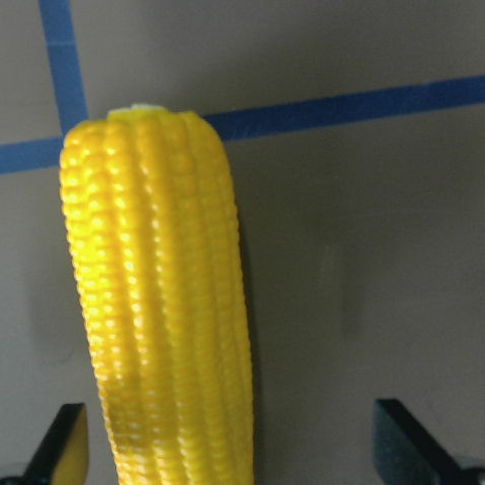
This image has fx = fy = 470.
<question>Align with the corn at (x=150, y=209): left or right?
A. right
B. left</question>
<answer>B.</answer>
